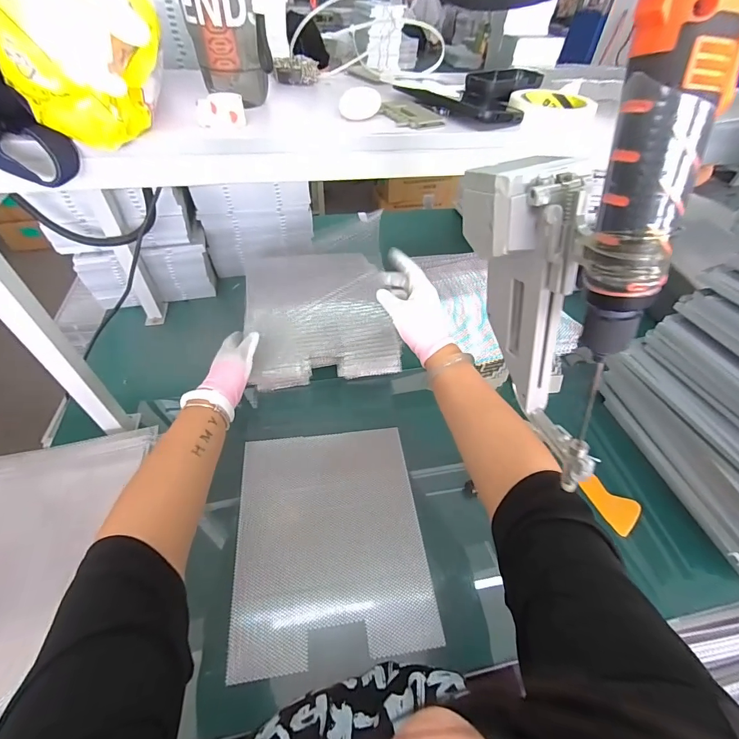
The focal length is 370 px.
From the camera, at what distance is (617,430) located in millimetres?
717

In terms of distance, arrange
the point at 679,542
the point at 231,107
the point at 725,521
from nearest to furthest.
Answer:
the point at 231,107 < the point at 725,521 < the point at 679,542

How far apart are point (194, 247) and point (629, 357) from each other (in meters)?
0.894

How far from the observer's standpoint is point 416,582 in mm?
520

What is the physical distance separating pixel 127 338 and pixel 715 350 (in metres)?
1.071

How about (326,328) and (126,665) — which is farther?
(326,328)

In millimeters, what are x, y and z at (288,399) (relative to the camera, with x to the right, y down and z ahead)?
(-170, 62, 773)

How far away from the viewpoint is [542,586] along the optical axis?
0.295 metres

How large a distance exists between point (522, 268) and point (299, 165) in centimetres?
29.4

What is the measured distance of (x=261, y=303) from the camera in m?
0.699

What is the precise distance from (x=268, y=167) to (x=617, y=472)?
789 millimetres

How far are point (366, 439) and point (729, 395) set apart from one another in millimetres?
531

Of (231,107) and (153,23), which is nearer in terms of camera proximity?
(153,23)

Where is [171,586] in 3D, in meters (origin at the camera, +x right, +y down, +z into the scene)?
(-0.179, 0.196, 0.332)

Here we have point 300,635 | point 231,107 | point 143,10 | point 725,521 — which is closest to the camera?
point 143,10

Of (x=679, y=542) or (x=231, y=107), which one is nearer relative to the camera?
(x=231, y=107)

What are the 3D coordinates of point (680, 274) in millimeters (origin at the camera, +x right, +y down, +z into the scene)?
(446, -136, 528)

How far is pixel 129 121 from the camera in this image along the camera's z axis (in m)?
0.345

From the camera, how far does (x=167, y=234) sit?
777mm

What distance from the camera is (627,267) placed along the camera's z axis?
184 millimetres

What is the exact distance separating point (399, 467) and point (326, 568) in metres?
0.193

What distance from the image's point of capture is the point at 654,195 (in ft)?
0.542

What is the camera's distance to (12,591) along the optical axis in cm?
47.7
